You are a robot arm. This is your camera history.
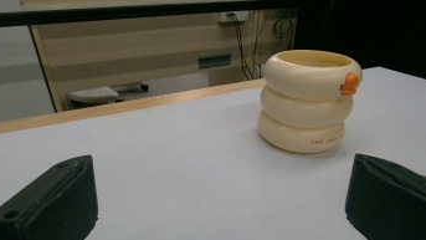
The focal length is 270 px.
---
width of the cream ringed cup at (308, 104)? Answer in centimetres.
9.5cm

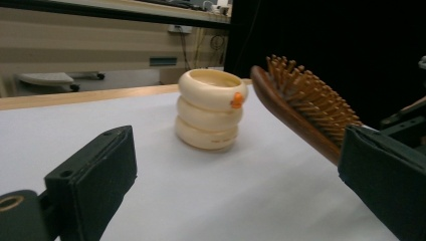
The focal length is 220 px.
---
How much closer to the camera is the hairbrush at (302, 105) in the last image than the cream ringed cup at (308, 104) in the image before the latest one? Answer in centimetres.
9.2cm

